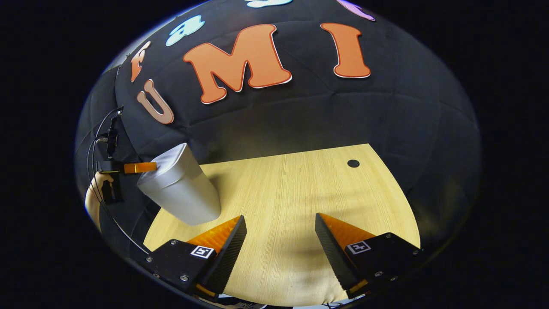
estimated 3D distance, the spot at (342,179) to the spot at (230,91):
585 mm
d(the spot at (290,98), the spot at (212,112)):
327 mm
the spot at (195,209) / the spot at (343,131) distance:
705 mm
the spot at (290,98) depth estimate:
459 mm
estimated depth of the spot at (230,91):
441 mm
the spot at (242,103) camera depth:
481 mm
